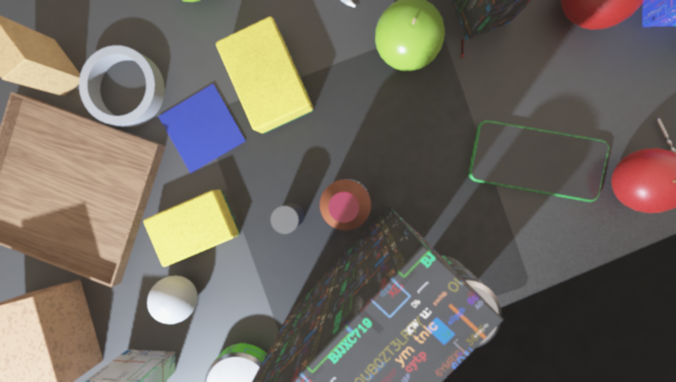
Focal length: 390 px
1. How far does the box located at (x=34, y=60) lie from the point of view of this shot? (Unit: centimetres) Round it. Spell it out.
forty-three centimetres
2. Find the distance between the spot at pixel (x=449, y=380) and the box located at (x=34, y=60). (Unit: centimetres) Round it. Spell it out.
one hundred four centimetres
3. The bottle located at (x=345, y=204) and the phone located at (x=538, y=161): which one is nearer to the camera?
the bottle
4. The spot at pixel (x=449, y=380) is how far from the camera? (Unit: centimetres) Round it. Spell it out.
ninety-nine centimetres
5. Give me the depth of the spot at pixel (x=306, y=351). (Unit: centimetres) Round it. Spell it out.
twenty-five centimetres
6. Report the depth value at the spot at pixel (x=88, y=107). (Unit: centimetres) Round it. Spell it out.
forty-eight centimetres
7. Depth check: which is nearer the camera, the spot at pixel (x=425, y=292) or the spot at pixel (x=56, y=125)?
the spot at pixel (x=425, y=292)
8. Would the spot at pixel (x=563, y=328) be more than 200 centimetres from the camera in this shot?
no
